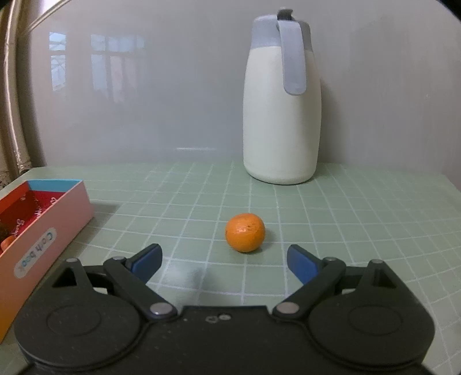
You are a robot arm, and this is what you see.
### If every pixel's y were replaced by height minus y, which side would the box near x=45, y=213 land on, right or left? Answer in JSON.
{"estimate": "left"}

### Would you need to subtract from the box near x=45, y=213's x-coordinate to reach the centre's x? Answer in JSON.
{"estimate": "no"}

